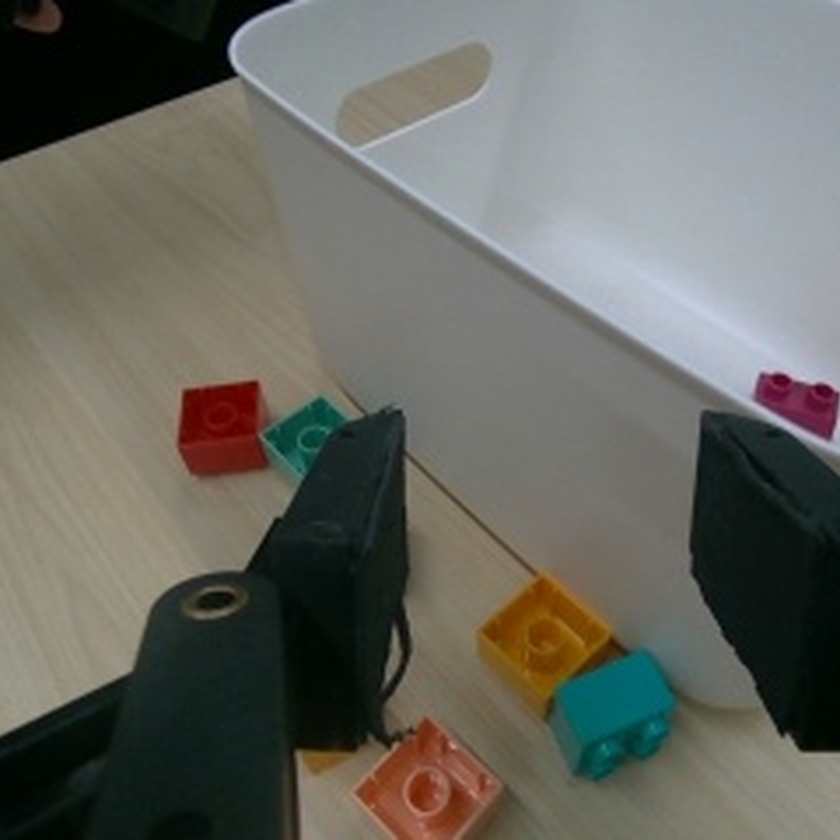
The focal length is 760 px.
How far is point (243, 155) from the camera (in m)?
0.473
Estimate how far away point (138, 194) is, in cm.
44.4
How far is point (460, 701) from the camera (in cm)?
25.3
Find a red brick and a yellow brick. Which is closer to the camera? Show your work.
Red brick: at (222, 425), depth ≈ 30.6 cm
Yellow brick: at (544, 638), depth ≈ 25.3 cm
Depths: 25.3 < 30.6
Closer to the camera: yellow brick
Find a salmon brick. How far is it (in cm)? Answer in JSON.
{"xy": [432, 785], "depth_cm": 21.9}
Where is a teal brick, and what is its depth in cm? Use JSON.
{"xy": [614, 712], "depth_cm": 22.0}
